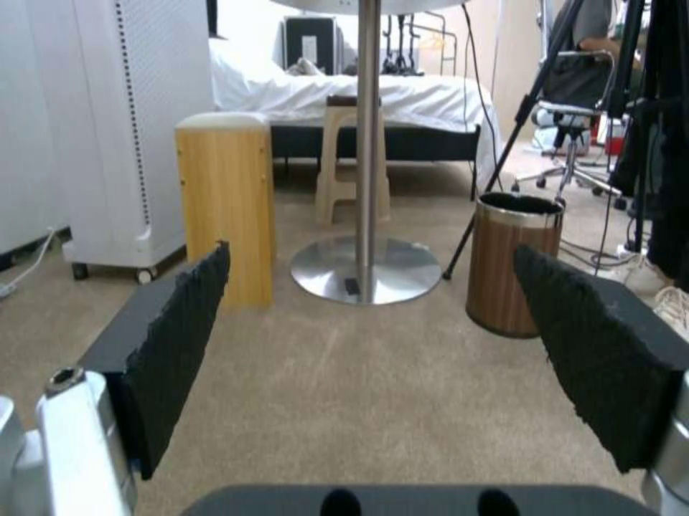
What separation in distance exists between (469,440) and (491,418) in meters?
0.073

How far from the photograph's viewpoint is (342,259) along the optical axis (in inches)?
52.79

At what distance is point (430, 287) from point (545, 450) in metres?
0.546

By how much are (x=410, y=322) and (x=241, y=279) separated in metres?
0.501

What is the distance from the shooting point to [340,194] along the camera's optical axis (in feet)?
5.765

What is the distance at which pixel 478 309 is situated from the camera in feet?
3.167

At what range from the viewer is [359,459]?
2.084 feet

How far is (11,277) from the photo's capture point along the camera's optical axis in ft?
4.004

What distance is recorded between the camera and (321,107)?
220.6cm

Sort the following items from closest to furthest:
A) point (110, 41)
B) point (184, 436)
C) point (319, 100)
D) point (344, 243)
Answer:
point (184, 436), point (110, 41), point (344, 243), point (319, 100)

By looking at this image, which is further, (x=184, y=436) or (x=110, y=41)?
(x=110, y=41)

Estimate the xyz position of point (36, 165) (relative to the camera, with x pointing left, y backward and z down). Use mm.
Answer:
(1246, -1386, -273)

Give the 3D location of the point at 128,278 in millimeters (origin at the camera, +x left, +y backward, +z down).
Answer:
(790, -1254, 61)

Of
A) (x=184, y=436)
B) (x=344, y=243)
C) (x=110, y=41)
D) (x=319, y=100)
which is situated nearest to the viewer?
(x=184, y=436)

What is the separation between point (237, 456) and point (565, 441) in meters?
0.618

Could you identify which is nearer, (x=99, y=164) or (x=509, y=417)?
(x=509, y=417)

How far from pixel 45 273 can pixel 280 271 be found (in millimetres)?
859

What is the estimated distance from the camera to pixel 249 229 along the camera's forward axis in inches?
38.72

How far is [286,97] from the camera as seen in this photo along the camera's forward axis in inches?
86.70

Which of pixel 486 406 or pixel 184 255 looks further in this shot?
pixel 184 255

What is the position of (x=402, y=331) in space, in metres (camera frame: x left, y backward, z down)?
(-0.153, -0.963, 0.156)

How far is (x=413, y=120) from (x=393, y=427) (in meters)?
1.818

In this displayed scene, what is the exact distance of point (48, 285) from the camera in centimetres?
118.2
